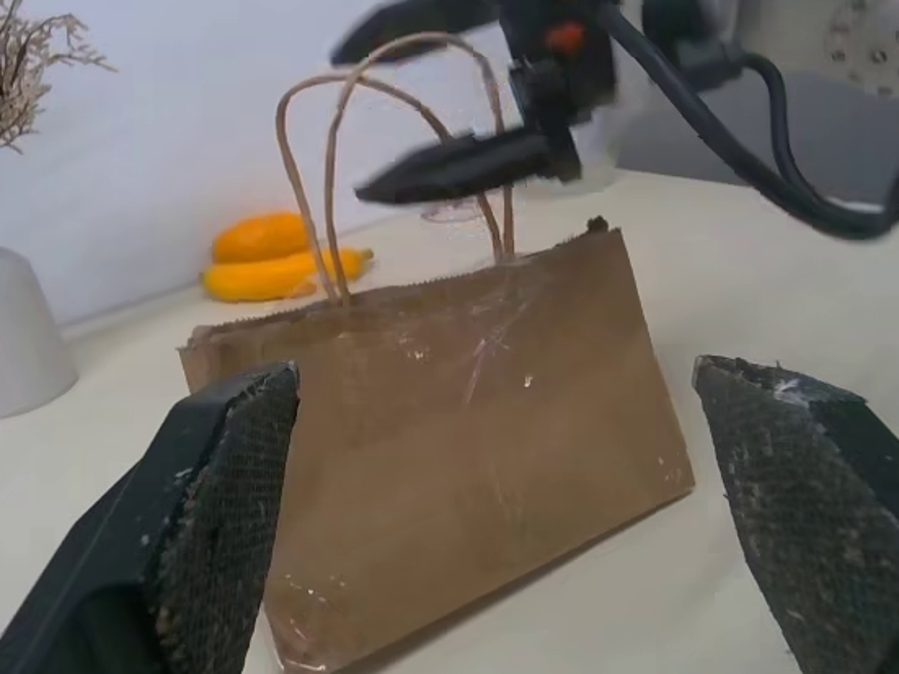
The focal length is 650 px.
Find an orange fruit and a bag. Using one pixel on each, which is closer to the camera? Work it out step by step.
Orange fruit: at (276, 252), depth ≈ 67.9 cm
Bag: at (465, 416), depth ≈ 25.6 cm
Compare the depths: 25.6 < 67.9
Answer: bag
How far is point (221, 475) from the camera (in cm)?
7.0
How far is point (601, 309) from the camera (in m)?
0.28
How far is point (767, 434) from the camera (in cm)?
8.1
